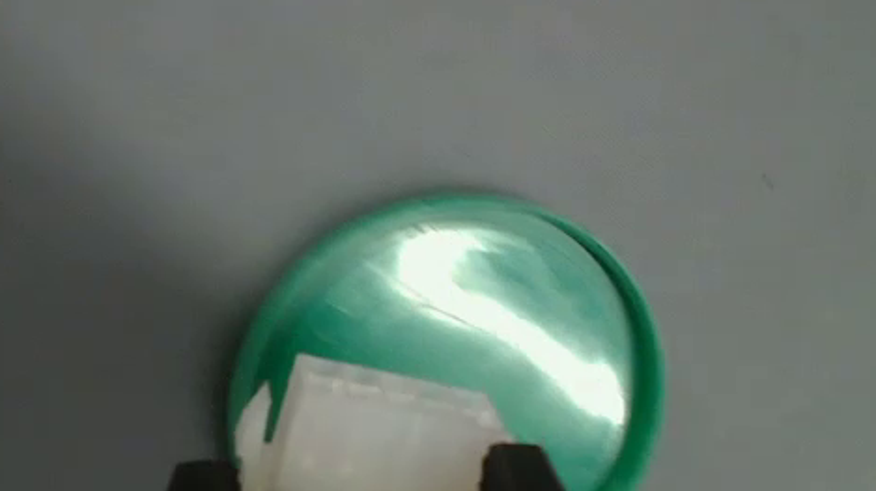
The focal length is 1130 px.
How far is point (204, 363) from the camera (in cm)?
22.3
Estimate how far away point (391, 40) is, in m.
0.217
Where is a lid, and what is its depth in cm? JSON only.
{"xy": [479, 294], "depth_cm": 22.7}
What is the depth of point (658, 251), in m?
0.232
